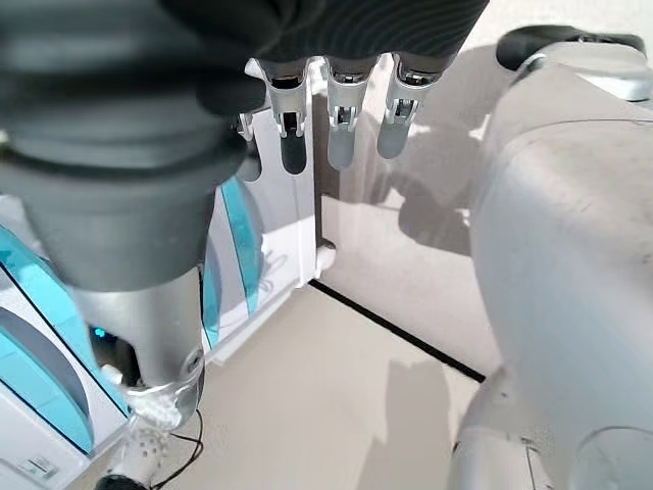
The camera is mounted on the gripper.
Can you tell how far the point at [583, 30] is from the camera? About 509 mm
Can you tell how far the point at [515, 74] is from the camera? About 589 mm
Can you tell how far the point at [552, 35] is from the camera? About 534 mm
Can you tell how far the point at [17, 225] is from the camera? About 377 mm
